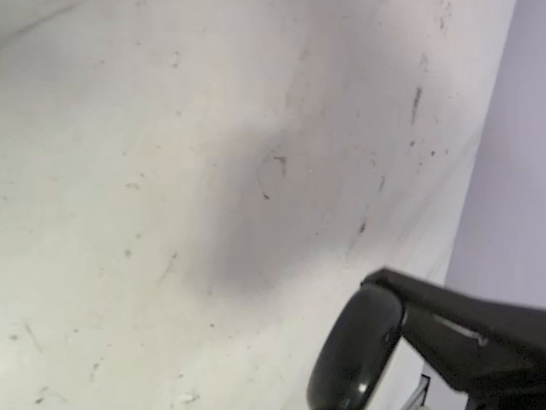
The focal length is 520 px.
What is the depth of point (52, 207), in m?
0.139
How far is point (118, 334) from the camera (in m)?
0.173
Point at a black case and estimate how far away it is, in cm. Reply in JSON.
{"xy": [356, 354], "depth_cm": 16.6}
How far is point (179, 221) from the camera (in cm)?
18.6
